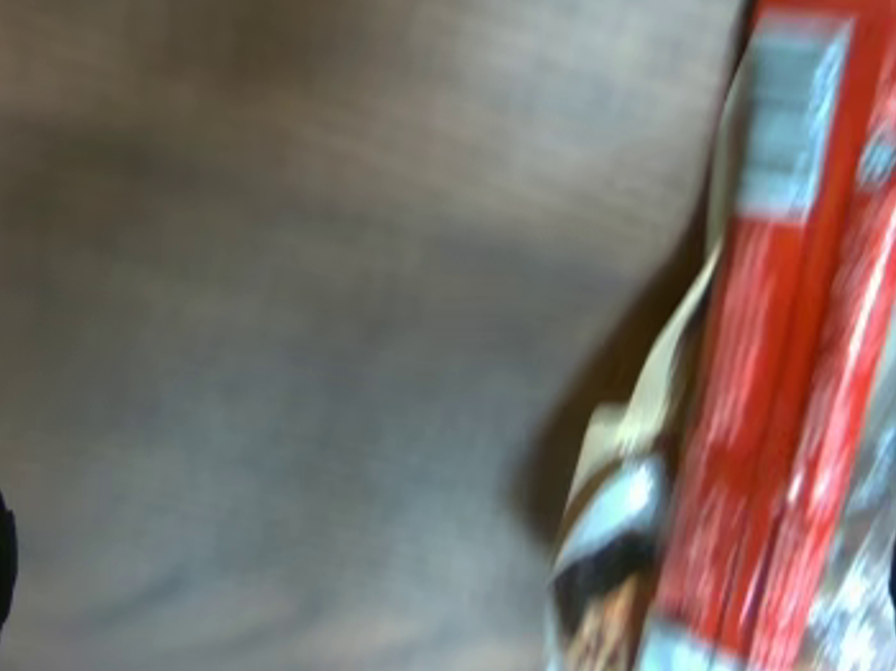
Along the tool axis, the small barcode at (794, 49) sits beyond the tool tip by 0.075 meters.
The off-center distance of the small barcode from the gripper centerline is 0.063 meters to the right.
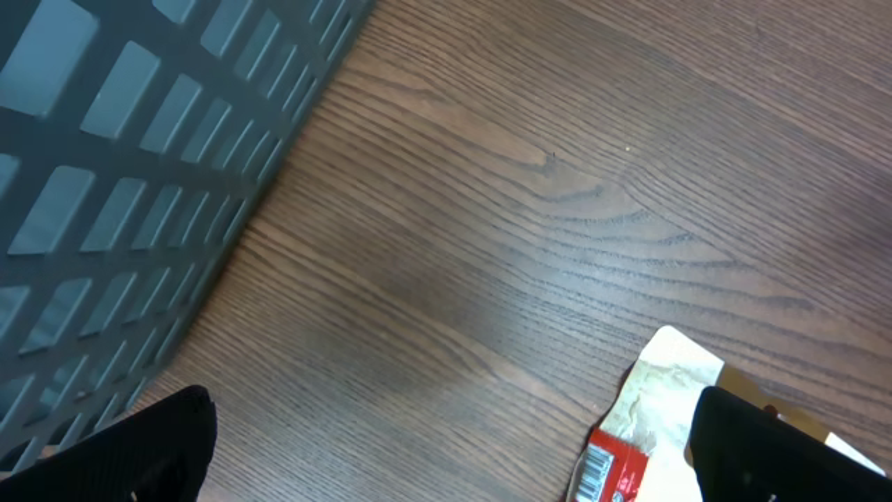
Along the tool axis, the small barcode sits beyond the tool tip by 0.114 meters.
The off-center distance of the small barcode from the gripper centerline is 0.090 meters to the right.
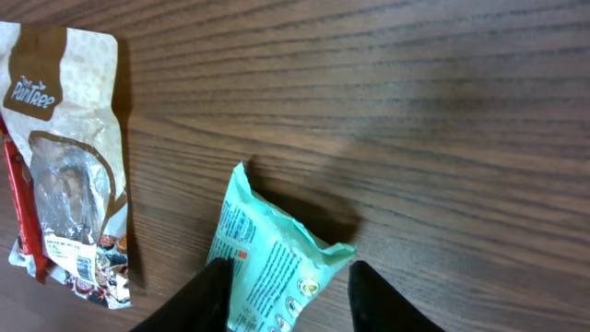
Along the tool axis, the pale green plastic wipes packet sits beyond the tool tip by 0.051 meters.
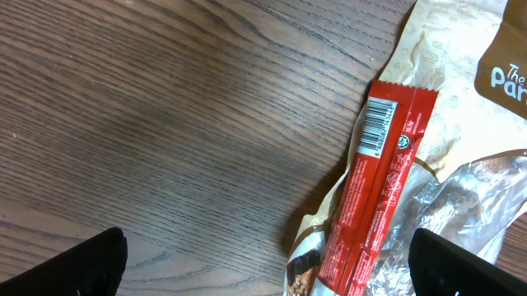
Along the tool axis, the barcode sits beyond the tool tip by 0.074 meters.
